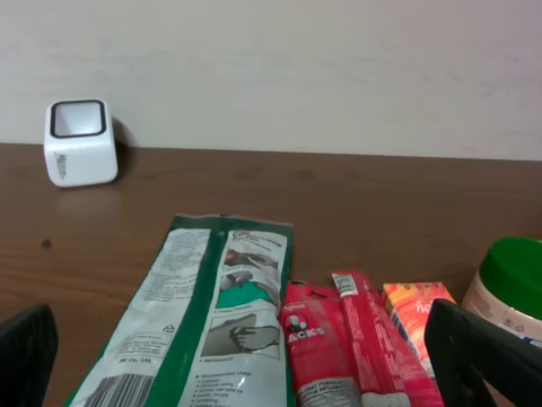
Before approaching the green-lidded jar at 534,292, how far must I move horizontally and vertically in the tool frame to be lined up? Move 20 cm to the right and 8 cm down.
